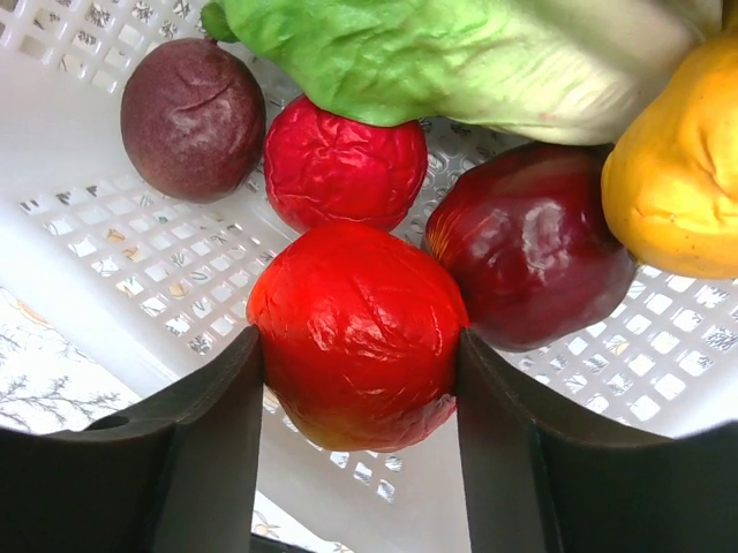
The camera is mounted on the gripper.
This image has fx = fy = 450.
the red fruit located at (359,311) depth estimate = 11.7cm
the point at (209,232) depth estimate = 20.0cm
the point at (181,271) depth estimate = 17.3cm
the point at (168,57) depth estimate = 17.0cm
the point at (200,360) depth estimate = 15.0cm
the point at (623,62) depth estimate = 13.3cm
